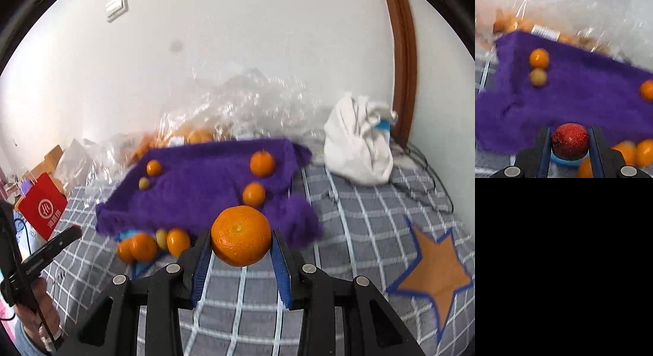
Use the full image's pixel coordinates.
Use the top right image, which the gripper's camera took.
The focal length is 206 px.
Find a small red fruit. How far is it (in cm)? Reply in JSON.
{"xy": [569, 138], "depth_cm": 11.0}
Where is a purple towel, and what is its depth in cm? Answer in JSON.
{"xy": [589, 95], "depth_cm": 33.4}
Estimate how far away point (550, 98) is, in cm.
28.5
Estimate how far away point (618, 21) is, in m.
0.500
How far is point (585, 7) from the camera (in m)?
0.470
